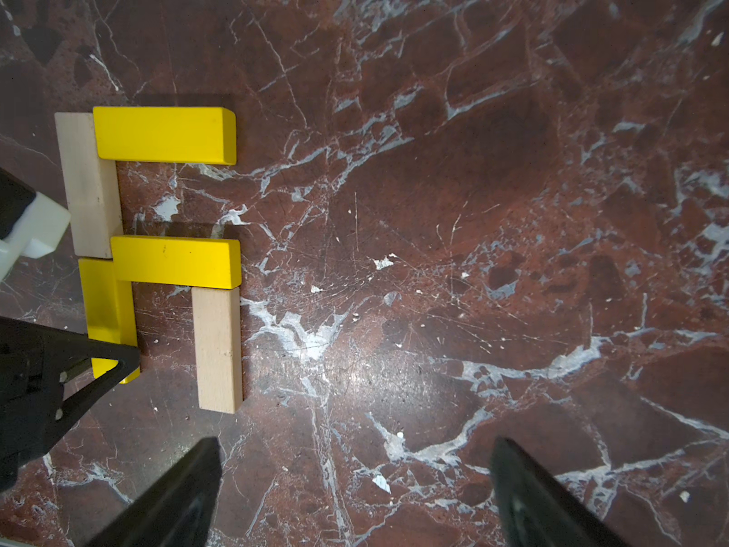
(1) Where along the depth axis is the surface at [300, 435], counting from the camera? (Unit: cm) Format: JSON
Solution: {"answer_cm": 23.9}
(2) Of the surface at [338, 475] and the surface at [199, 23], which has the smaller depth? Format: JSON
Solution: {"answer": "surface at [199, 23]"}
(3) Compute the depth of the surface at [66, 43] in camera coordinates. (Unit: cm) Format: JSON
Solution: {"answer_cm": 20.0}
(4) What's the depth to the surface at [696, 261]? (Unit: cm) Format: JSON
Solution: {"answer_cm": 18.0}
